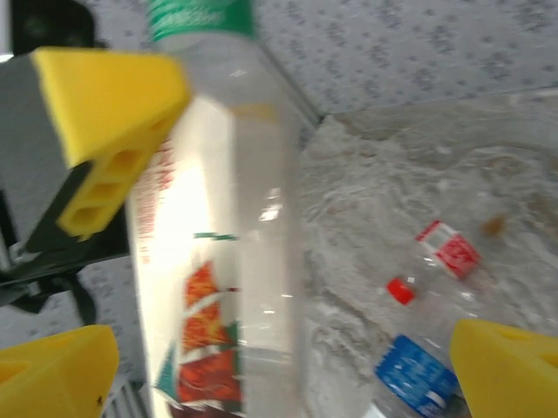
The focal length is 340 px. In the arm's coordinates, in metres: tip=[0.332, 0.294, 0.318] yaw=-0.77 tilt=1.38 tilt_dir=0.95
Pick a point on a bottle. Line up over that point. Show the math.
Bottle: pixel (417, 383)
Where the gripper would land: below the image
Error right in the image ≈ -0.043 m
Error up in the image ≈ 0.080 m
Image right, in the arm's axes = (cos(yaw), sin(yaw)) = (cos(-0.77), sin(-0.77)) = (0.718, -0.696)
Image up, in the arm's axes = (-sin(yaw), cos(yaw)) = (0.696, 0.718)
Move = error right × image right + error up × image up = -0.043 × (0.718, -0.696) + 0.080 × (0.696, 0.718) = (0.025, 0.087) m
Goal = tip + move = (0.332, 0.294) + (0.025, 0.087) = (0.357, 0.381) m
Distance to move = √(0.025² + 0.087²) = 0.091 m
Lined up before the move (within 0.02 m)? 0.091 ≥ 0.02, so no
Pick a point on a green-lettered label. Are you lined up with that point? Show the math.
Green-lettered label: pixel (171, 16)
Where the gripper would land: below the image
Error right in the image ≈ 0.012 m
Error up in the image ≈ 0.080 m
Image right, in the arm's axes = (cos(yaw), sin(yaw)) = (cos(-0.77), sin(-0.77)) = (0.718, -0.696)
Image up, in the arm's axes = (-sin(yaw), cos(yaw)) = (0.696, 0.718)
Move = error right × image right + error up × image up = 0.012 × (0.718, -0.696) + 0.080 × (0.696, 0.718) = (0.064, 0.049) m
Goal = tip + move = (0.332, 0.294) + (0.064, 0.049) = (0.396, 0.343) m
Distance to move = √(0.064² + 0.049²) = 0.081 m
Lined up (within 0.02 m)? 0.081 ≥ 0.02, so no
